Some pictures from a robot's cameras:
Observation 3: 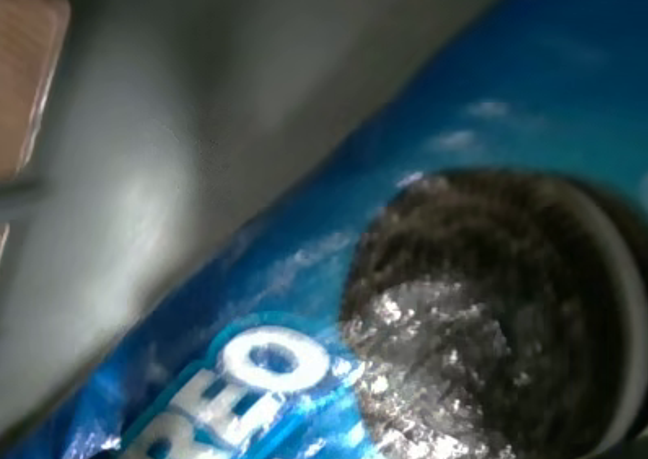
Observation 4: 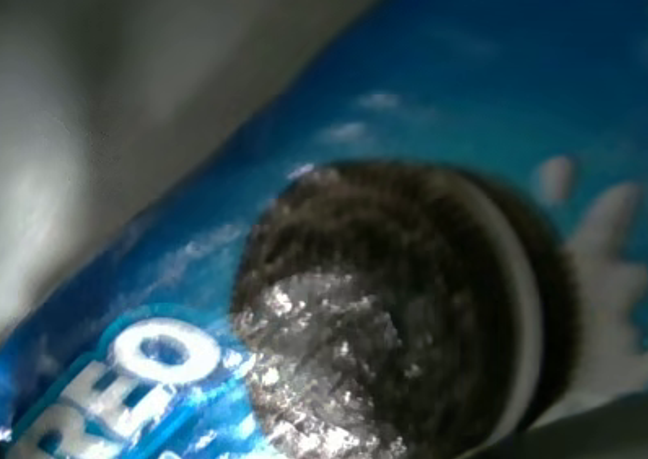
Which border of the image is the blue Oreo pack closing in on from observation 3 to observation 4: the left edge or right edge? left edge
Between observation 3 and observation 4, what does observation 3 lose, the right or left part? right
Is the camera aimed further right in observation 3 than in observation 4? no
